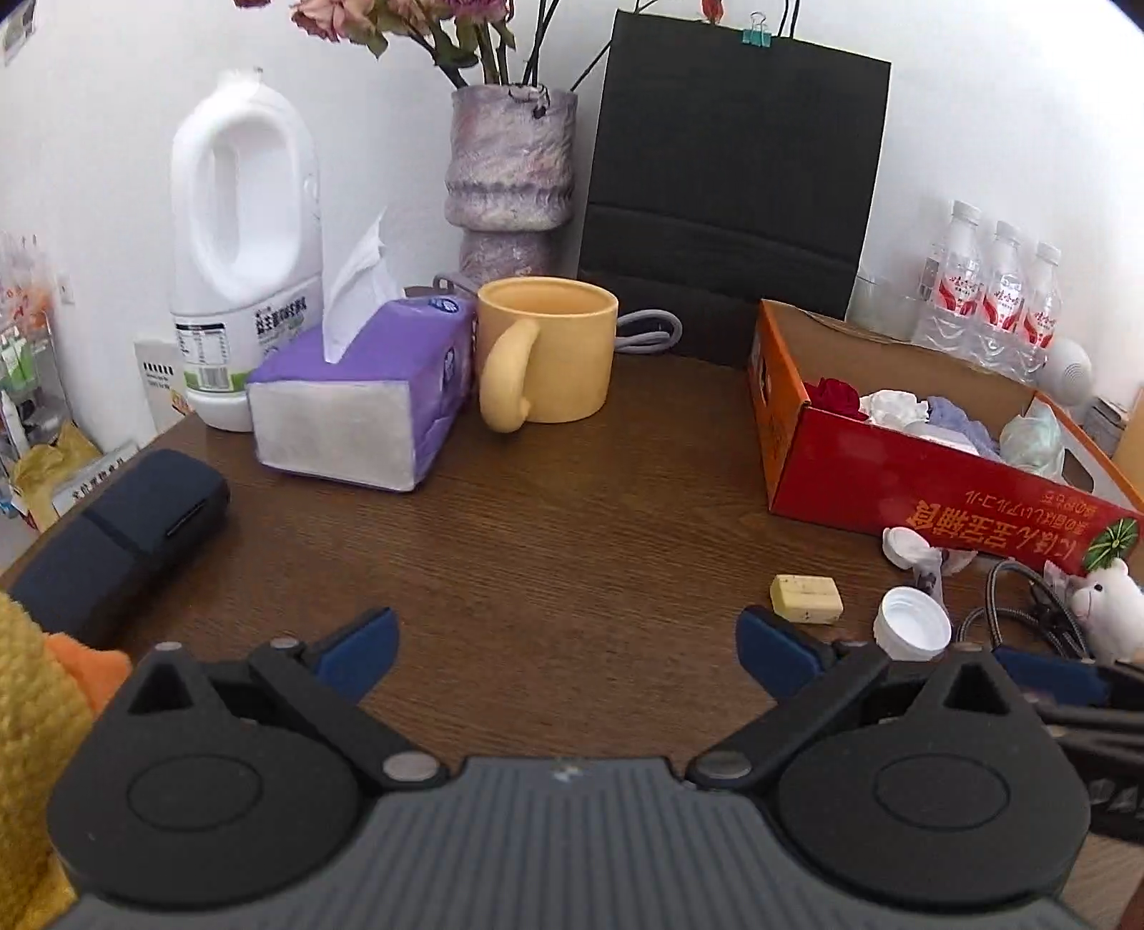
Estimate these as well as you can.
- To pick up the yellow mug, how wide is it across?
- roughly 89 millimetres
- Guess how far the white tissue at pixel 363,285 is from the lens.
- roughly 234 millimetres
- Who is nearer to the camera, the yellow mug or the cardboard box at pixel 831,469?
- the cardboard box
